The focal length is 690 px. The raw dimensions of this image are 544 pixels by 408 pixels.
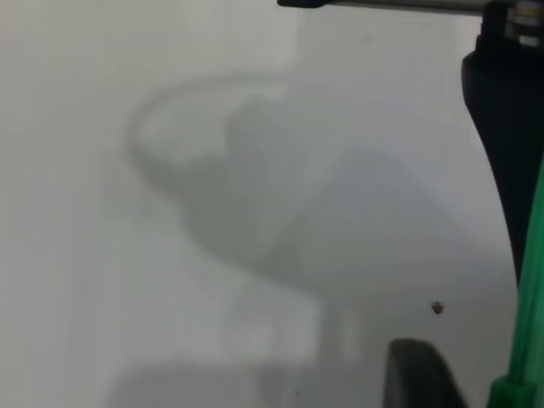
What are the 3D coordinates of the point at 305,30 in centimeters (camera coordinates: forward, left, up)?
(29.1, -1.4, 7.2)

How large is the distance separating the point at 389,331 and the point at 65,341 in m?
0.12

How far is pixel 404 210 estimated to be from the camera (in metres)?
0.27

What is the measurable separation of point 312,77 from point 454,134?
61mm

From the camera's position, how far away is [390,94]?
28.4 cm

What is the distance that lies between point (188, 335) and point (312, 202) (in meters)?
0.07

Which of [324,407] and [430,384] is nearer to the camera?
[430,384]

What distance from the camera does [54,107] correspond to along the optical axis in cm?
27.5

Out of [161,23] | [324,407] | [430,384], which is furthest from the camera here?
[161,23]

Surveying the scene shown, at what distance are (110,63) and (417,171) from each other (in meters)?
0.13

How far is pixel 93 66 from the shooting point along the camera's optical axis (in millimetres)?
282

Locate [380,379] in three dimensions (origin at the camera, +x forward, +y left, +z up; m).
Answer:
(0.253, -0.039, -0.064)

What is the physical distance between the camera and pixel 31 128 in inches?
10.72

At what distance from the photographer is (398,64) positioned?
289mm

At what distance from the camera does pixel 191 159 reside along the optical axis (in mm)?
272

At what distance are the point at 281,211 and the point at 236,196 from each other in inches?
0.73

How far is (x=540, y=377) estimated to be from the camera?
3.81 inches

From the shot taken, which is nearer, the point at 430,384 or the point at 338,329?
the point at 430,384

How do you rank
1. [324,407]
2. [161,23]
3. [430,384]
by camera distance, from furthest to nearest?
1. [161,23]
2. [324,407]
3. [430,384]

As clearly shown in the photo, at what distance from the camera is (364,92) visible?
0.932ft

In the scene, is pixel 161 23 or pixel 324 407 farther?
pixel 161 23

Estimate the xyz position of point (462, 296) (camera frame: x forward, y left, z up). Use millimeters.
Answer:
(263, -71, -35)

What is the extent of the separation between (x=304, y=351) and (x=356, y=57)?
4.78 inches
